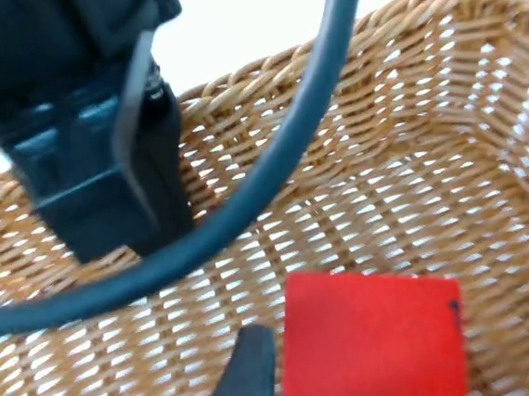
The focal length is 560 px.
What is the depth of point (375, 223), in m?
0.24
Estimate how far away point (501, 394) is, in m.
0.21
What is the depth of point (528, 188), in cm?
23.8
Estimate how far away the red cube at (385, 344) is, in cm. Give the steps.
True span ≈ 5.1 cm
Edges: (285, 344), (465, 344)
Apparent span = 465 - 285 = 180 px
Depth = focal length × true span / apparent span = 560 × 5.1 / 180 = 15.9 cm
